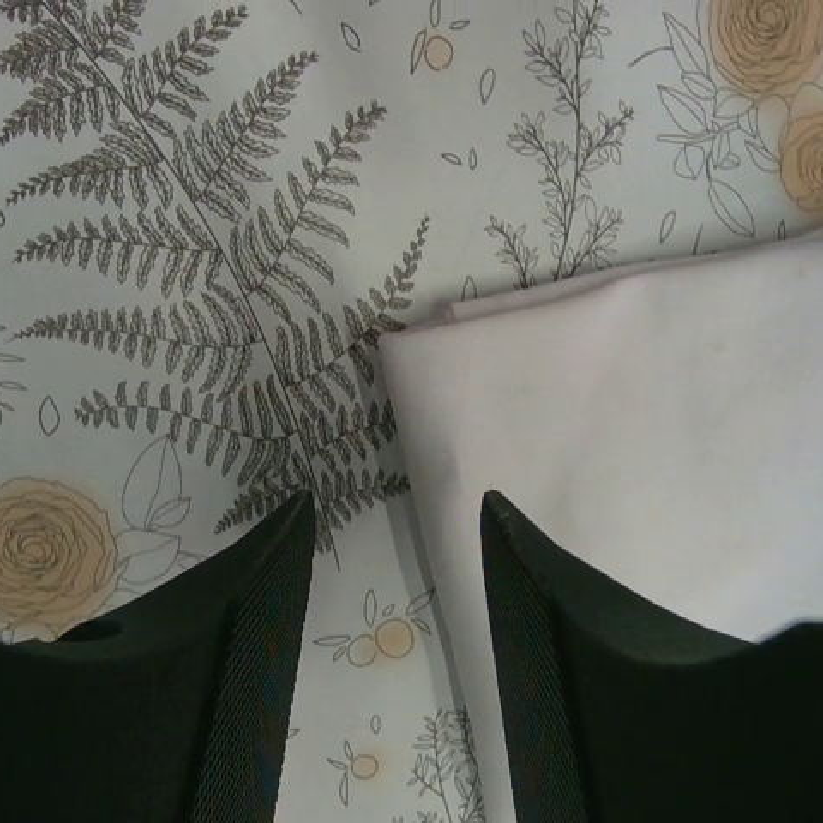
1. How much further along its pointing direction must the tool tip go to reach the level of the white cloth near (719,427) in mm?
Roughly 31 mm ahead of the tips.
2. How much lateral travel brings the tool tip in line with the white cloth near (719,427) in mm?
Close to 85 mm to the right.
